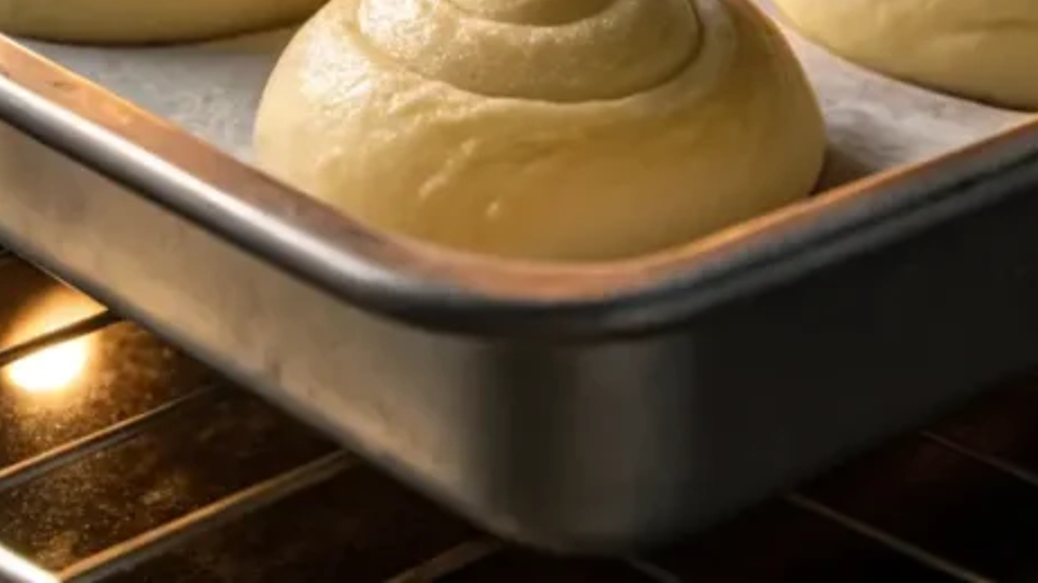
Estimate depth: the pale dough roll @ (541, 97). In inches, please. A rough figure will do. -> 29 inches
